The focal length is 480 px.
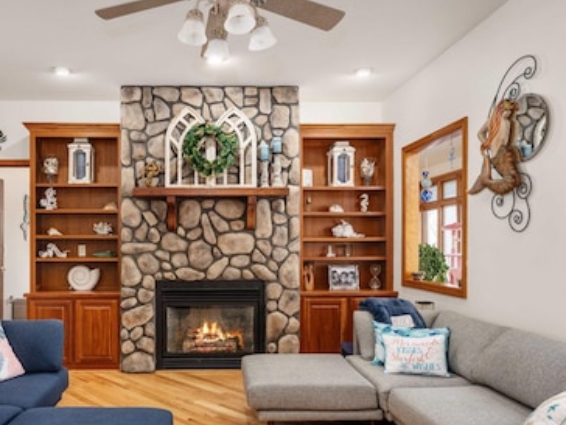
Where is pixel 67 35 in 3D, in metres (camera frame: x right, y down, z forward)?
(-1.56, -1.28, 3.34)

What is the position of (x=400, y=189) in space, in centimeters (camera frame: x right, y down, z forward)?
(114, -22, 498)

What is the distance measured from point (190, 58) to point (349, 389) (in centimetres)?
282

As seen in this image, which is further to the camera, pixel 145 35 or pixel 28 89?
pixel 28 89

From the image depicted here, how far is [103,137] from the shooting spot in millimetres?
4798

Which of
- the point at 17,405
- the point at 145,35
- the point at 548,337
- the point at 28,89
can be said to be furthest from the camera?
the point at 28,89

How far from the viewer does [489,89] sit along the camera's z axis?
3.45 metres

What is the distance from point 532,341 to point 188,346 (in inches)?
118

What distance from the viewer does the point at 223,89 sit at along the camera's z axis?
477cm

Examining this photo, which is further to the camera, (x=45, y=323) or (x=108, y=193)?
(x=108, y=193)

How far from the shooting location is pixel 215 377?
4.30 m

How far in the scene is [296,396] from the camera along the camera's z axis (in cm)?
282

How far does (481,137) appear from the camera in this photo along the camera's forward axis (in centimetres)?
344

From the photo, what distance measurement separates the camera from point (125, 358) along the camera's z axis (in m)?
4.40

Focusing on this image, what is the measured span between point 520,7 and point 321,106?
2.39 metres

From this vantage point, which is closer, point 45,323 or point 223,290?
point 45,323

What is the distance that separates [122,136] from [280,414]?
3.06 metres

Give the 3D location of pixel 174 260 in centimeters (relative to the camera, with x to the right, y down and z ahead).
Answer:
(-108, 48, 461)

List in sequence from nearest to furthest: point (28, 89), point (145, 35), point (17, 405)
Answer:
point (17, 405) < point (145, 35) < point (28, 89)

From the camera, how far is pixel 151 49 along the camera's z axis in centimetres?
369

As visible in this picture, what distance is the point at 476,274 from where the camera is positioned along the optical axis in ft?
11.7

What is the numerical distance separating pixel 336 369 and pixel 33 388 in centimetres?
190

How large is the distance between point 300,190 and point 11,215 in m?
4.42
